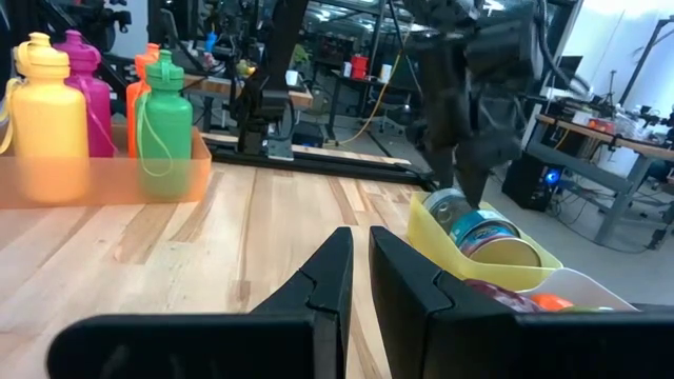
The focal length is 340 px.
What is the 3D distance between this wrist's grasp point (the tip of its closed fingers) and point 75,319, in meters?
0.30

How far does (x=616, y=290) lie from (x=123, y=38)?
3.37m

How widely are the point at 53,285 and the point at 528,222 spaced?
3.33 metres

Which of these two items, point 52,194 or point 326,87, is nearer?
point 52,194

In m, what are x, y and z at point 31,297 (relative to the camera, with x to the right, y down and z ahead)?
(-0.265, 0.096, 0.295)

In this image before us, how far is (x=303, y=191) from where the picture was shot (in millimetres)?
615

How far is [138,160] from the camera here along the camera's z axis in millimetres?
444

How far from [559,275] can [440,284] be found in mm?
359

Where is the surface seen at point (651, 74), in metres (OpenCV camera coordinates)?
(3.102, -1.105, 3.313)

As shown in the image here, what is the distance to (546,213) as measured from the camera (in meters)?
3.31

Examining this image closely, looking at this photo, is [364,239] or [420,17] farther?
[364,239]

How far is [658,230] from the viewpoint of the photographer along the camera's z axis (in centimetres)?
296.9

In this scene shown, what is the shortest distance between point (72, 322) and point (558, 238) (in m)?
3.29

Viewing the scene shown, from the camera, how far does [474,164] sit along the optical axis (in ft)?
1.24

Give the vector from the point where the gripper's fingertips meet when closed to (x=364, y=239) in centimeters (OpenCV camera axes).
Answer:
(3.3, 5.7, 38.8)

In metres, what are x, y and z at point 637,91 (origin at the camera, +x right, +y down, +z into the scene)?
(3.042, -0.963, 3.391)

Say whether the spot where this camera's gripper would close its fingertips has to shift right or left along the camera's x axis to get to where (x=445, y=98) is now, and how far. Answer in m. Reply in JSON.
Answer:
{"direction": "right", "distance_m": 0.120}

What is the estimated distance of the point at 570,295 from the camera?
1.114 ft

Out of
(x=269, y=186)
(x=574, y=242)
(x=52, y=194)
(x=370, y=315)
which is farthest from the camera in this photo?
(x=574, y=242)

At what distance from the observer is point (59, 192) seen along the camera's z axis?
0.42 metres

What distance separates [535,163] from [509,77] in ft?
10.92

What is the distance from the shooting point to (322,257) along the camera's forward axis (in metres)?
0.08

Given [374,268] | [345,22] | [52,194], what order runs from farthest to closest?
[345,22]
[52,194]
[374,268]

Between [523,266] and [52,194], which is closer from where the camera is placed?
[523,266]

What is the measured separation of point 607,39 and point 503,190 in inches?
80.57

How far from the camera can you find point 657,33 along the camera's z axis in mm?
3317

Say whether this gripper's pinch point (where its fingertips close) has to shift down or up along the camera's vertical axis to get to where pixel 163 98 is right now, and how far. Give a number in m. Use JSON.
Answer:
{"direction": "up", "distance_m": 0.136}
